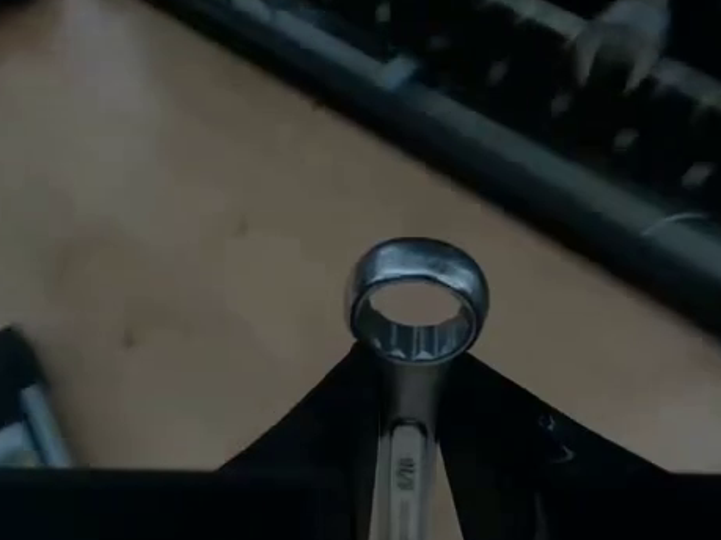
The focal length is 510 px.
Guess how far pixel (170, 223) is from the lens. That's 23.8 centimetres.
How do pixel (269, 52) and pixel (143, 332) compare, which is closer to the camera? Pixel (143, 332), I think.
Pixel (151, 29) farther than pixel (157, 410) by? That's about 11.4 centimetres.
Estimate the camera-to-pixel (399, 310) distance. Its depth is about 18.3 centimetres.
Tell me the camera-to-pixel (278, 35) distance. 29.3 centimetres or so.
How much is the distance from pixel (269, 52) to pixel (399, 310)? About 19.1 centimetres apart.
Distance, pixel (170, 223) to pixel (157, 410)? approx 8.9 centimetres
